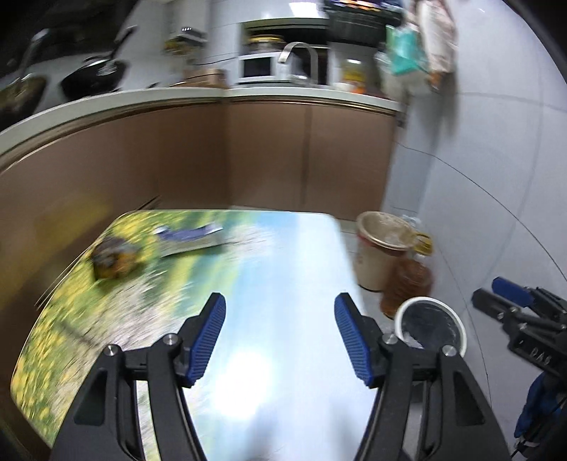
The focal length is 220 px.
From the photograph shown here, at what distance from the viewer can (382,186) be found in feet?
3.489

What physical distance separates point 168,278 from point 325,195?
3.294ft

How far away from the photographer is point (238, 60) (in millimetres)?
1224

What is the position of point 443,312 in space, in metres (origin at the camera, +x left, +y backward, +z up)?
(-0.491, -0.494, -0.222)

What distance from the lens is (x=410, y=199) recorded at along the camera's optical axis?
2.935 ft

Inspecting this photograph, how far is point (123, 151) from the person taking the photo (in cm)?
47.4

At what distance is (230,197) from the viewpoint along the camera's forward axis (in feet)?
4.315

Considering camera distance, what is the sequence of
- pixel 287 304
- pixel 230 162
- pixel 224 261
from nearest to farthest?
pixel 287 304 < pixel 224 261 < pixel 230 162

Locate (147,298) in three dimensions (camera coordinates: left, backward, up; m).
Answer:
(0.208, -0.284, -0.092)

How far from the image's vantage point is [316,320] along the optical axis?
27.3 cm

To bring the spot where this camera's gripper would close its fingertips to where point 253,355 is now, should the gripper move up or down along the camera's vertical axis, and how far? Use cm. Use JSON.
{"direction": "down", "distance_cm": 10.3}

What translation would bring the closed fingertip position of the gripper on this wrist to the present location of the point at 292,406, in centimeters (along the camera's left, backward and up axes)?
(-1.3, -4.7, -14.0)

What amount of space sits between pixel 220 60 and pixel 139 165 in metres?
1.350

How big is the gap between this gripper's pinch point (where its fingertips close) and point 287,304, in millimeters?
174

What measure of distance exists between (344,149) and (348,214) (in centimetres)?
37.4

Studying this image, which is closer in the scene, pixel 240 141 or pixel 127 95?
pixel 127 95

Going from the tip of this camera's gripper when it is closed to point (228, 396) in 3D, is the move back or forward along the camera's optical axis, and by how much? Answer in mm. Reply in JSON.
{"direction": "forward", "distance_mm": 53}

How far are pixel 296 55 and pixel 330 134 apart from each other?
901 millimetres

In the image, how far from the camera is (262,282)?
0.328 metres

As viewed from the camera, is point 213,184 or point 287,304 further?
point 213,184

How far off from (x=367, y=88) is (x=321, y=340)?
5.189ft

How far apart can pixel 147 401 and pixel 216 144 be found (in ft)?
3.619

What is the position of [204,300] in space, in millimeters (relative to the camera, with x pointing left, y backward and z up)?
(110, -293, -89)

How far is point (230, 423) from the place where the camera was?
0.516 feet

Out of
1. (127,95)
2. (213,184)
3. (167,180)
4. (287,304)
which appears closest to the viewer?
(287,304)

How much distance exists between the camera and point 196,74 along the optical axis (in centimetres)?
113.4

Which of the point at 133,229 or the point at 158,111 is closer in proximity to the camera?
the point at 133,229
